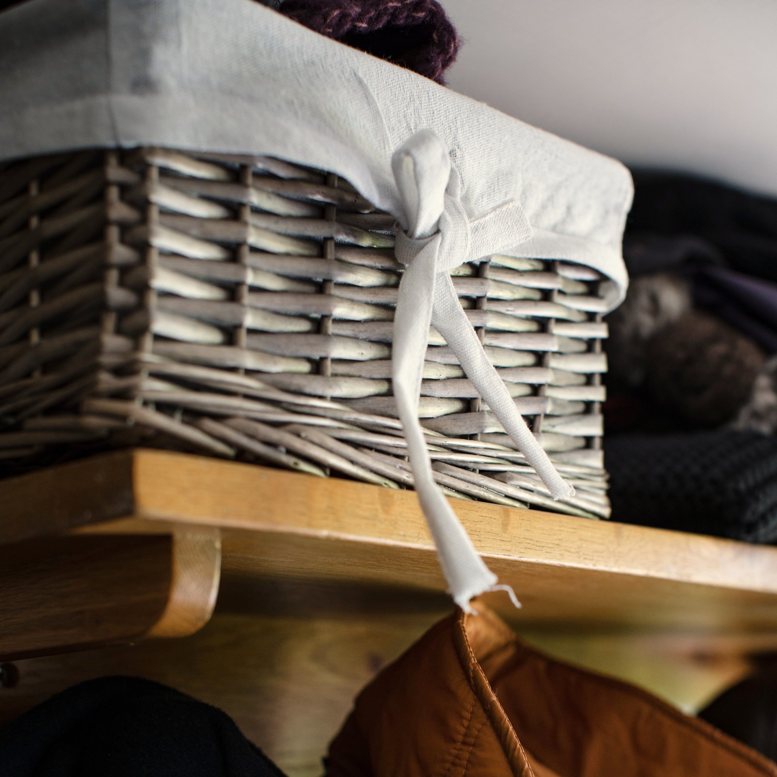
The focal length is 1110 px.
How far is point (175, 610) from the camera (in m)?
0.383
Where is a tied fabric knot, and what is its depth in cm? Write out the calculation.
Pixel: (442, 308)
Edge pixels: (426, 130), (469, 608)
Apparent span = √((469 − 426)² + (608 − 130)²) = 480 px
True span ≈ 18.0 cm
Distance from the camera = focal length × true span / apparent span = 1110 × 18.0 / 480 = 41.6 cm
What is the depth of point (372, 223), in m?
0.434
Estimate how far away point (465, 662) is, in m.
0.492
